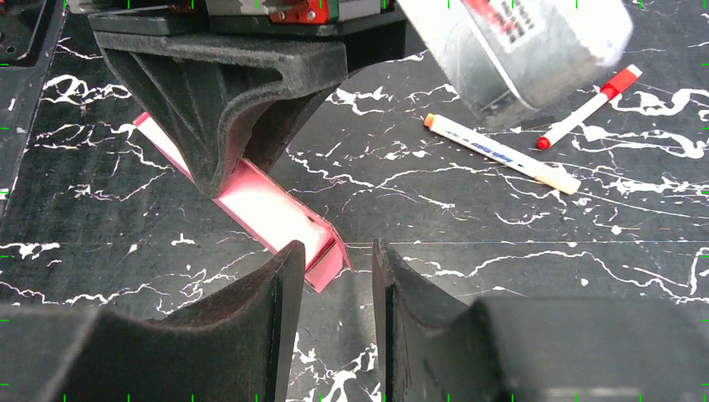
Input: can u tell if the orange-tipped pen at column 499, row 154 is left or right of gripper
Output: right
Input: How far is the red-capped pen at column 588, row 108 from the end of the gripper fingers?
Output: 254 mm
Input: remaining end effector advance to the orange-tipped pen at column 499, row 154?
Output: 119 mm
